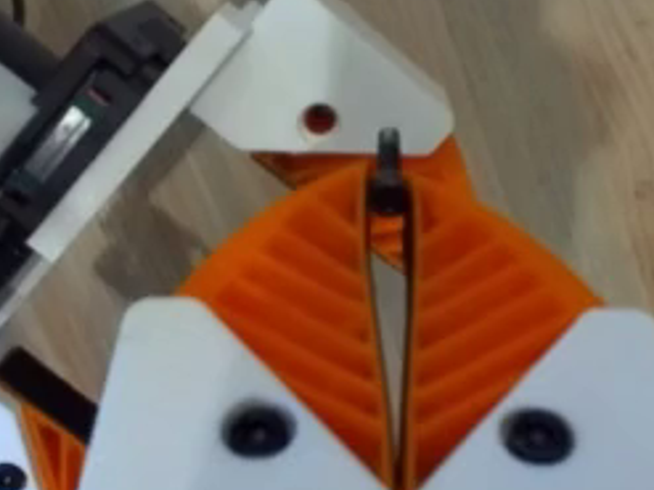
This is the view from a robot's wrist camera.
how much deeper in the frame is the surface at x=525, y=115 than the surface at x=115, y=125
19.2 cm.
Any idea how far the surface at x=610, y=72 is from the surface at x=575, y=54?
1.7 cm.
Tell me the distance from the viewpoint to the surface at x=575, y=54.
40.5 cm.
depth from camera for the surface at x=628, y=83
40.8 cm.
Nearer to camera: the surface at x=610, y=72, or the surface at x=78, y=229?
The surface at x=78, y=229.
